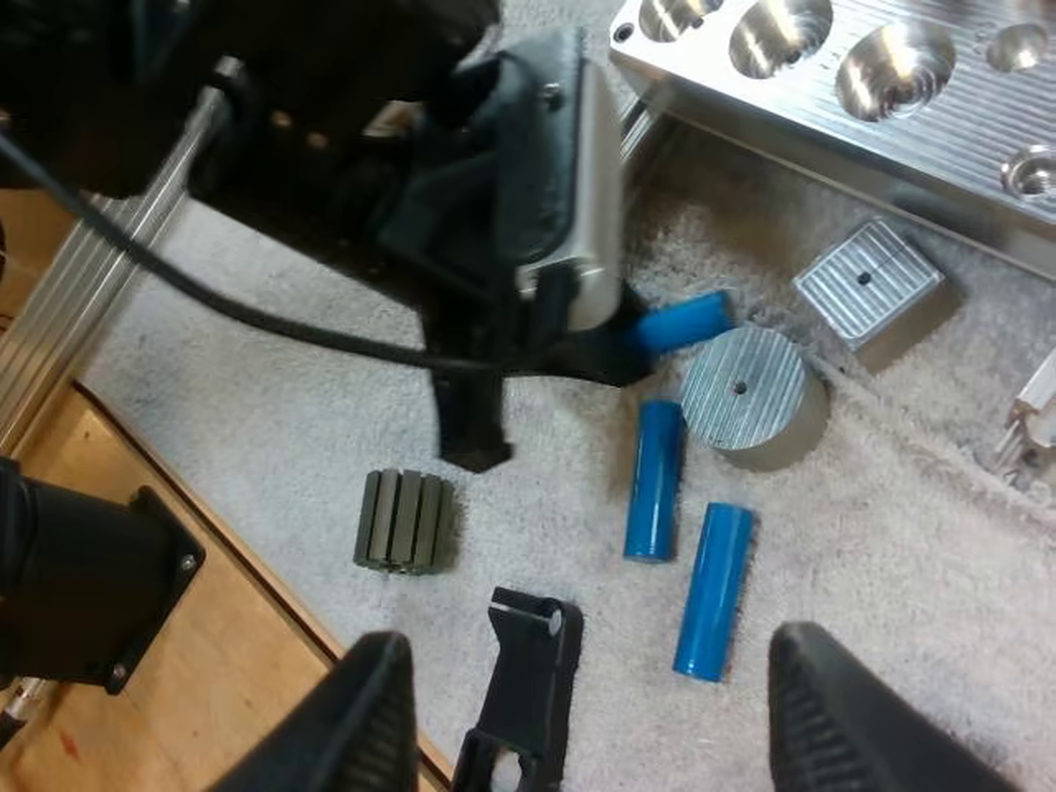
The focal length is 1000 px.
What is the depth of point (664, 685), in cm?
37.6
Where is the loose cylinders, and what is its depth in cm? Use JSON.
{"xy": [652, 480], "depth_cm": 39.0}
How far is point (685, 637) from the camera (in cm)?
36.3
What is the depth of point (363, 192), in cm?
31.0
